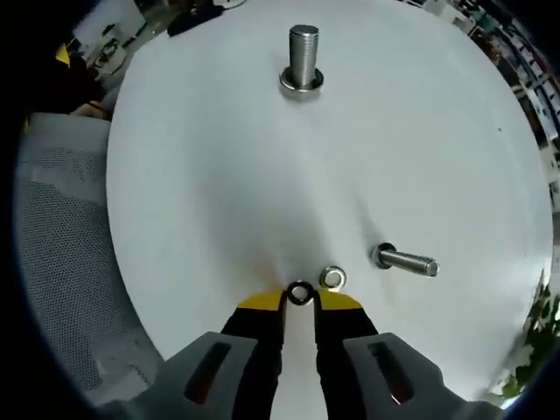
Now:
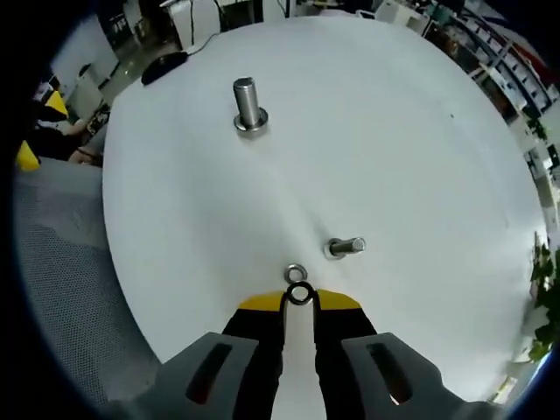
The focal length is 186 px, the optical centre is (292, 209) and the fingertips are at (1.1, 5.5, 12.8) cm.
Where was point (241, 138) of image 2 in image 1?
[286, 99]
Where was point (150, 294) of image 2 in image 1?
[148, 278]
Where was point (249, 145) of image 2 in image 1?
[294, 110]
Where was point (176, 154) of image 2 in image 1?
[199, 109]
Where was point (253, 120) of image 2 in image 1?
[304, 79]
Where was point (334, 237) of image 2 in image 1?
[384, 242]
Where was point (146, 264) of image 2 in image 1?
[146, 242]
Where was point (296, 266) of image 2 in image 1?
[336, 269]
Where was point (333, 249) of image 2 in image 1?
[384, 258]
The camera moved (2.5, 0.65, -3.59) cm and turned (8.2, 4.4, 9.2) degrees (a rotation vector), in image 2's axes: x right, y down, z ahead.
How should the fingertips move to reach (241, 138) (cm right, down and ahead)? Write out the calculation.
In image 1: (286, 99)
Lens distortion: too large to triangulate
Depth by eye ≈ 18.4 cm
Right of the camera ≈ -5.5 cm
Down from the camera ≈ -7.6 cm
Offset = (right, down, depth) - fingertips = (-5.5, -7.6, 18.4) - (1.1, 5.5, 12.8) = (-6.6, -13.1, 5.6) cm
Would the fingertips close on that exact spot? no
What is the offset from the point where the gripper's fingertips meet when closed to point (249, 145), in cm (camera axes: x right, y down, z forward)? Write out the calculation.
In image 1: (294, 110)
Lens distortion: too large to triangulate
Depth by eye ≈ 18.2 cm
Right of the camera ≈ -4.5 cm
Down from the camera ≈ -6.7 cm
Offset = (right, down, depth) - fingertips = (-4.5, -6.7, 18.2) - (1.1, 5.5, 12.8) = (-5.6, -12.2, 5.4) cm
Would the fingertips close on that exact spot? no
